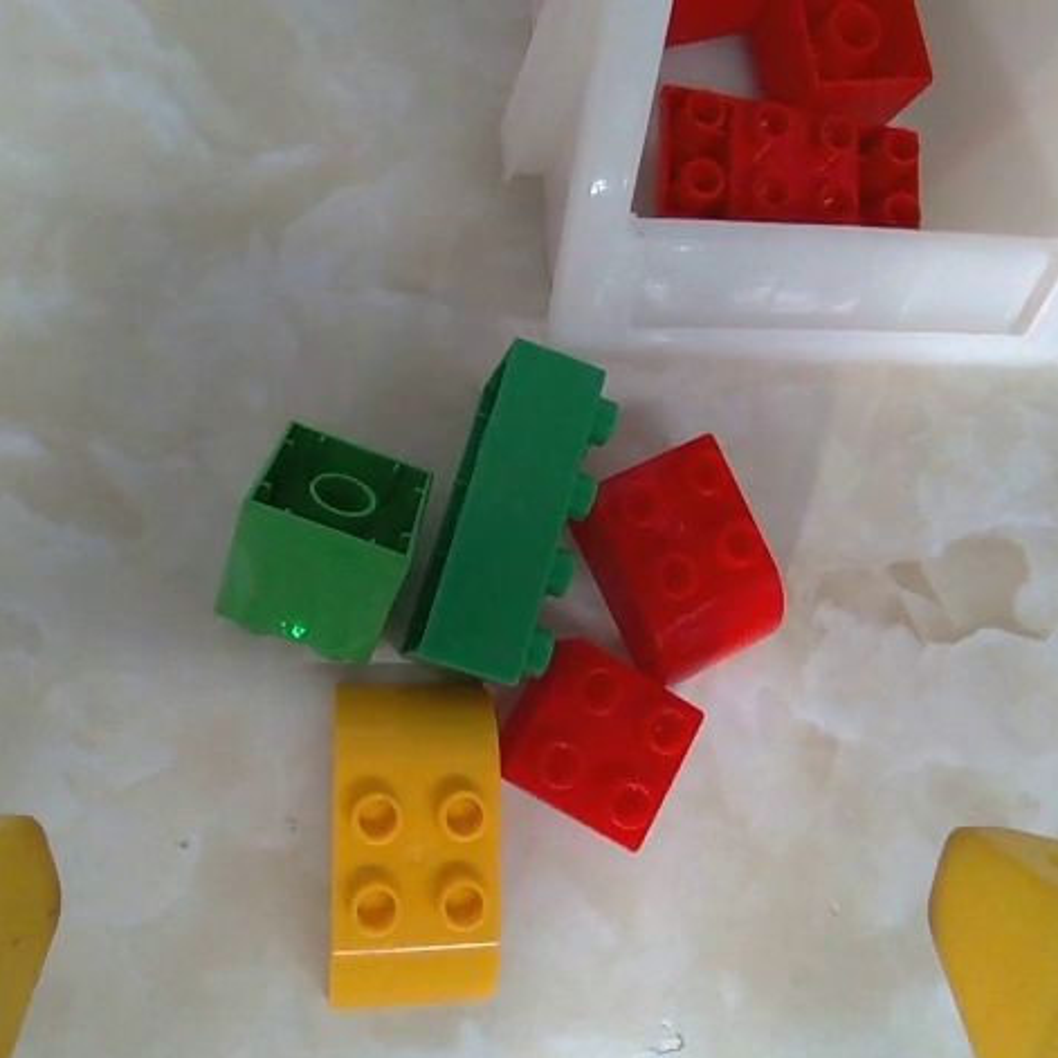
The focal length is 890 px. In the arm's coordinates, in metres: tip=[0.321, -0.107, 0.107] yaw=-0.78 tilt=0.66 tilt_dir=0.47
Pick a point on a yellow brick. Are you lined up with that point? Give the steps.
Yellow brick: at (418, 764)
Spot straight below the gripper: (397, 795)
Gap right in the picture ≈ 0.004 m
Gap up in the picture ≈ 0.006 m
Picture right, in the arm's axes = (cos(yaw), sin(yaw)) = (cos(-0.78), sin(-0.78)) = (0.711, -0.703)
Picture up, in the arm's axes = (-sin(yaw), cos(yaw)) = (0.703, 0.711)
Move = gap right × picture right + gap up × picture up = 0.004 × (0.711, -0.703) + 0.006 × (0.703, 0.711) = (0.007, 0.001) m
New position = tip + move = (0.321, -0.107) + (0.007, 0.001) = (0.328, -0.106) m
Length of the move = √(0.007² + 0.001²) = 0.007 m
Lined up (within 0.02 m)? 0.007 < 0.02, so yes
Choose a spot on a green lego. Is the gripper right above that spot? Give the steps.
Green lego: at (324, 544)
Spot straight below the gripper: (397, 795)
Gap right in the picture ≈ -0.016 m
Gap up in the picture ≈ 0.045 m
Picture right, in the arm's axes = (cos(yaw), sin(yaw)) = (cos(-0.78), sin(-0.78)) = (0.711, -0.703)
Picture up, in the arm's axes = (-sin(yaw), cos(yaw)) = (0.703, 0.711)
Move = gap right × picture right + gap up × picture up = -0.016 × (0.711, -0.703) + 0.045 × (0.703, 0.711) = (0.020, 0.043) m
New position = tip + move = (0.321, -0.107) + (0.020, 0.043) = (0.341, -0.064) m
Length of the move = √(0.020² + 0.043²) = 0.047 m
Lined up (within 0.02 m)? 0.047 ≥ 0.02, so no
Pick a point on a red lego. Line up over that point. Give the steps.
Red lego: at (598, 735)
Spot straight below the gripper: (397, 795)
Gap right in the picture ≈ 0.038 m
Gap up in the picture ≈ 0.011 m
Picture right, in the arm's axes = (cos(yaw), sin(yaw)) = (cos(-0.78), sin(-0.78)) = (0.711, -0.703)
Picture up, in the arm's axes = (-sin(yaw), cos(yaw)) = (0.703, 0.711)
Move = gap right × picture right + gap up × picture up = 0.038 × (0.711, -0.703) + 0.011 × (0.703, 0.711) = (0.035, -0.019) m
New position = tip + move = (0.321, -0.107) + (0.035, -0.019) = (0.356, -0.126) m
Length of the move = √(0.035² + (-0.019)²) = 0.040 m
Lined up before the move (within 0.02 m)? 0.040 ≥ 0.02, so no
